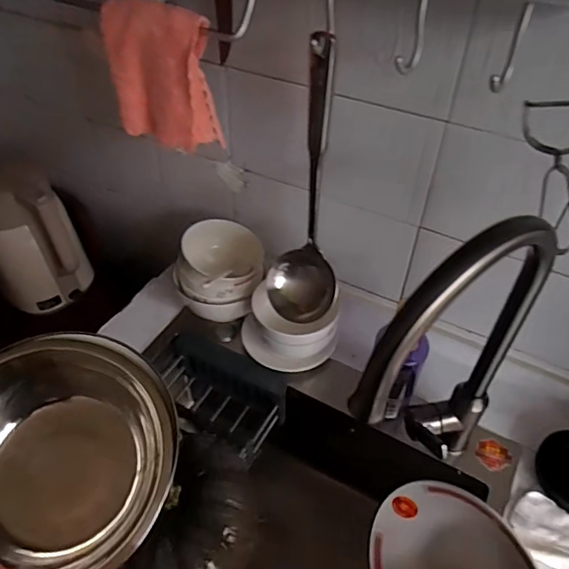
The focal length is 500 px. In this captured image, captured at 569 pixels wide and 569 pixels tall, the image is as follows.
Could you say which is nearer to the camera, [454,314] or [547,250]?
[547,250]

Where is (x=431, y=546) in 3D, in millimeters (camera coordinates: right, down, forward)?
(157, 279, 532)

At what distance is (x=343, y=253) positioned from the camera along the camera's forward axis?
73.5cm

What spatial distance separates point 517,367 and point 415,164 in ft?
1.237

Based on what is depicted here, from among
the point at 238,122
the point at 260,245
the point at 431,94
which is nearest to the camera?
the point at 431,94

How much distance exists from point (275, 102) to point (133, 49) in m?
0.235

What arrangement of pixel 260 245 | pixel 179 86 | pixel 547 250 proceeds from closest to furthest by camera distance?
pixel 547 250 < pixel 179 86 < pixel 260 245

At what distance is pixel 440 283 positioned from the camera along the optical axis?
0.333 m

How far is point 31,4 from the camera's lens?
105.7 cm

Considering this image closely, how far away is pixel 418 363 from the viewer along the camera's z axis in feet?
2.114

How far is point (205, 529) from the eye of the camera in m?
0.511

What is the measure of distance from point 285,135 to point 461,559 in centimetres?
58.3

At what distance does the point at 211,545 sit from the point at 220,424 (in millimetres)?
315

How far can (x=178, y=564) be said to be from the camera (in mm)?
488

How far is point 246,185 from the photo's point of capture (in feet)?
2.692

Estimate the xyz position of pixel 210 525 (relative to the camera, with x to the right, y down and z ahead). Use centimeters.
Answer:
(-7.6, 24.9, 51.4)

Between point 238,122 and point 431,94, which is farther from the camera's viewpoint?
point 238,122

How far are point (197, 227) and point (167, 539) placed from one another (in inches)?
18.28

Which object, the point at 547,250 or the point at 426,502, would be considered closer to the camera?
the point at 547,250

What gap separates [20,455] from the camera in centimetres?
44.5

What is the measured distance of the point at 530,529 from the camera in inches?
24.36

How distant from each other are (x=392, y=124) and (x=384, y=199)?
0.099m

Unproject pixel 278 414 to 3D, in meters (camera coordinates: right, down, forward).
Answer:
(-0.009, 0.207, 0.794)
